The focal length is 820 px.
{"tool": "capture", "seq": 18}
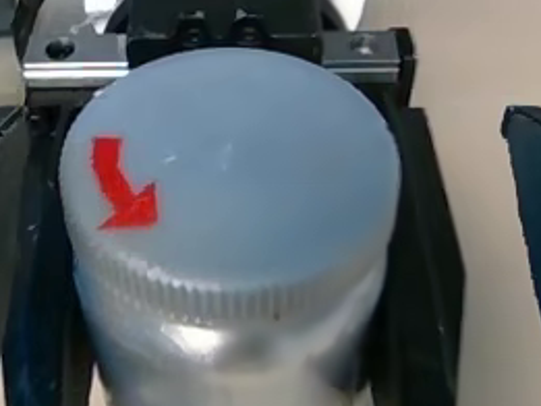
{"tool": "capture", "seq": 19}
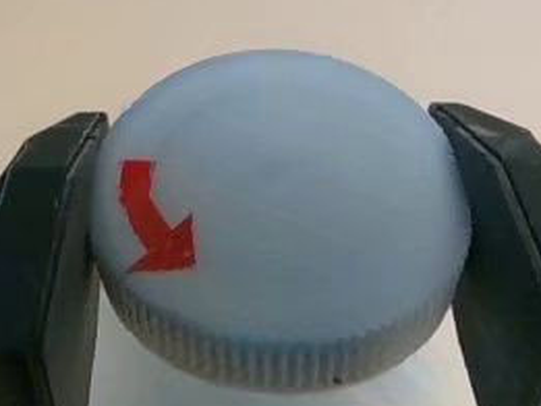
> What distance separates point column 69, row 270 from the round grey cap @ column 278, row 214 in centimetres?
2.6 cm
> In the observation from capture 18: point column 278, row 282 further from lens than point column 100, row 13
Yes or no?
no
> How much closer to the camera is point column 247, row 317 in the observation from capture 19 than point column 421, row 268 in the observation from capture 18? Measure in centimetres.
4.0 cm
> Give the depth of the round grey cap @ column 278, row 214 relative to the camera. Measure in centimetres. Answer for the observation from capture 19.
10.3 cm
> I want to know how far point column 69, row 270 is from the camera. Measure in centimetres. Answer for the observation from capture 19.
9.3 cm
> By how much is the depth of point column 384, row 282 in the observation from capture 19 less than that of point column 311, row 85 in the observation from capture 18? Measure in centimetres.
2.5 cm
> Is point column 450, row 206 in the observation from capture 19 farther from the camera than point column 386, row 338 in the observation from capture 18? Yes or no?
no
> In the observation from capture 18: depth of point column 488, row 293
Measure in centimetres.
30.9 cm
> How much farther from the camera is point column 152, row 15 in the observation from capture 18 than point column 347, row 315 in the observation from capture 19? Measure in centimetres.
5.9 cm
